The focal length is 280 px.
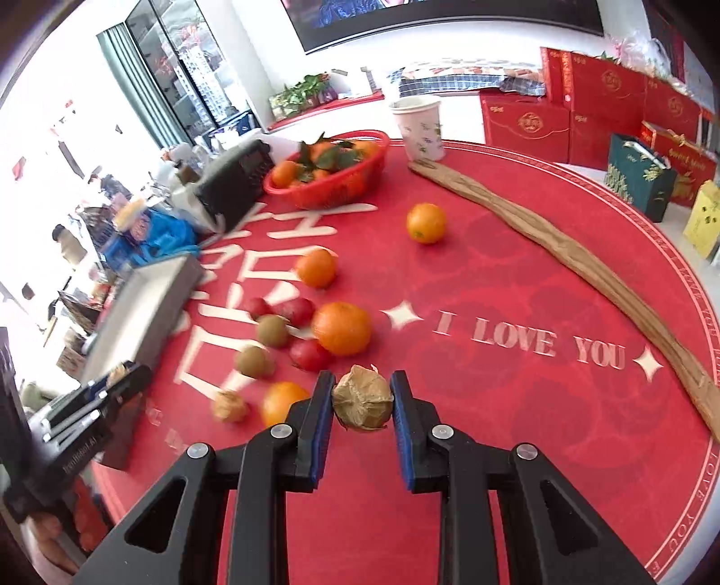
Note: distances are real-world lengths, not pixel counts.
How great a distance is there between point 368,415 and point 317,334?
0.291 ft

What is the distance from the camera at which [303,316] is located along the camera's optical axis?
0.688 feet

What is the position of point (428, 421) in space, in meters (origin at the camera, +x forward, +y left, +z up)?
(0.083, -0.021, -0.037)

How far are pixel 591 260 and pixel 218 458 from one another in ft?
0.845

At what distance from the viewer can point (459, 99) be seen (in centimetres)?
107.1

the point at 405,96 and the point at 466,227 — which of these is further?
the point at 405,96

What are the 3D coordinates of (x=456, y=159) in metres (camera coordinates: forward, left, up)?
(0.317, -0.125, 0.198)

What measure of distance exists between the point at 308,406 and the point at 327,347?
83mm

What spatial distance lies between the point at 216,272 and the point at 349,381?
0.297m

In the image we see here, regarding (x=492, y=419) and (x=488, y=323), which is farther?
(x=488, y=323)

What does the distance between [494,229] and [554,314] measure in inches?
3.91

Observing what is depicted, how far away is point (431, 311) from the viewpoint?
19.5cm

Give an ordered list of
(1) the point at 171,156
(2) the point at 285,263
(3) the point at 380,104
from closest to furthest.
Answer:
(2) the point at 285,263, (1) the point at 171,156, (3) the point at 380,104

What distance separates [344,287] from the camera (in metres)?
0.235

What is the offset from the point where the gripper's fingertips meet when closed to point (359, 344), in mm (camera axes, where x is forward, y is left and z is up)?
(47, 3, 13)

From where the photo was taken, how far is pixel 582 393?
4.87 inches

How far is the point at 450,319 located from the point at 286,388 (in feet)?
0.387

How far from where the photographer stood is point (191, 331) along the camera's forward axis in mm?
270

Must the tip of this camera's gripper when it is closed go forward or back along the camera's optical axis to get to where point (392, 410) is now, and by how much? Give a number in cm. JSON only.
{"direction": "back", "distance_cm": 2.9}

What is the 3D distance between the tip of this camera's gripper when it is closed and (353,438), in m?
0.052

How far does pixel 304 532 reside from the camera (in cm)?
12.6

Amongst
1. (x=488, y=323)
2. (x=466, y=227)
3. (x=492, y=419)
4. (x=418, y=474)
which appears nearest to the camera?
(x=418, y=474)

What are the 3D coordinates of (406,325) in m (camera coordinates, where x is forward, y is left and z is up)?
(0.194, -0.030, -0.012)

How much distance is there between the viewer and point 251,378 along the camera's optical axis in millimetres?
207

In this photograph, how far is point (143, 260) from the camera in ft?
1.234

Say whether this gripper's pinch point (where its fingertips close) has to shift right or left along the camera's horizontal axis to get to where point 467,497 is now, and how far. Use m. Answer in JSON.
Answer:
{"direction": "right", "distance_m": 0.023}

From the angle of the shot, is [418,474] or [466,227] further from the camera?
[466,227]
